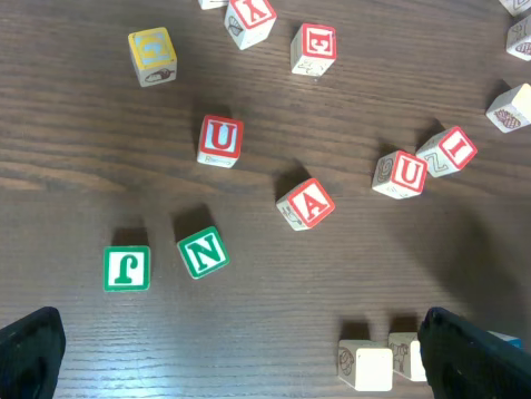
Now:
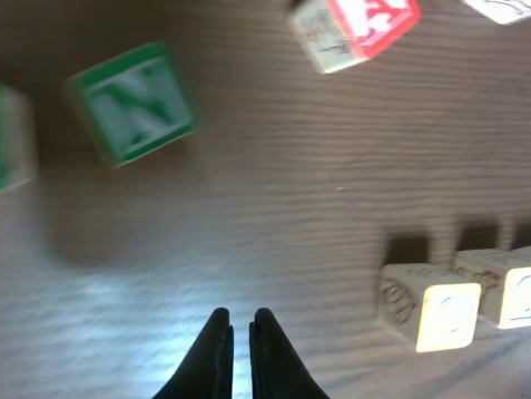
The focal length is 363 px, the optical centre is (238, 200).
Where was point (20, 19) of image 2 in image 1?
[152, 212]
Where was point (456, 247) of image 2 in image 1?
[389, 331]
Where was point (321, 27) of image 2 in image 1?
[289, 212]
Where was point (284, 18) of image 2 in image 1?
[274, 204]
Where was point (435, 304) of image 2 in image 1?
[363, 359]
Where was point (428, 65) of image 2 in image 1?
[356, 222]
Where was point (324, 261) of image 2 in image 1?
[301, 335]
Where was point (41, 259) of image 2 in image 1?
[150, 326]
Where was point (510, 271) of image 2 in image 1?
[411, 343]
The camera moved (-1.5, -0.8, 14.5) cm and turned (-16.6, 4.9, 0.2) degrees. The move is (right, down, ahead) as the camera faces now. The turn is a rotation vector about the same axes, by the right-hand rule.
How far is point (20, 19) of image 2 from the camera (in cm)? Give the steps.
In image 1: (152, 212)
Lens distortion: small
With the camera's turn undone = (152, 212) rotated by (16.6, -4.9, -0.2) degrees = (115, 104)
Parallax in x = 115 − 20 = 95 px
Pixels from centre = 115 − 238 = -123 px
Depth = (focal length × move right − pixels from centre × move ahead) / parallax = (363 × (-1.5) − (-123) × 14.5) / 95 = (-544.5 − (-1783.5)) / 95 = 1239 / 95 = 13.0 cm
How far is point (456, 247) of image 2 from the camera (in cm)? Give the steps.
In image 1: (389, 331)
Lens distortion: small
With the camera's turn undone = (389, 331) rotated by (16.6, -4.9, -0.2) degrees = (346, 218)
Parallax in x = 346 − 456 = -110 px
Pixels from centre = 346 − 238 = 108 px
Depth = (focal length × move right − pixels from centre × move ahead) / parallax = (363 × (-1.5) − 108 × 14.5) / (-110) = (-544.5 − 1566) / (-110) = -2110.5 / (-110) = 19.2 cm
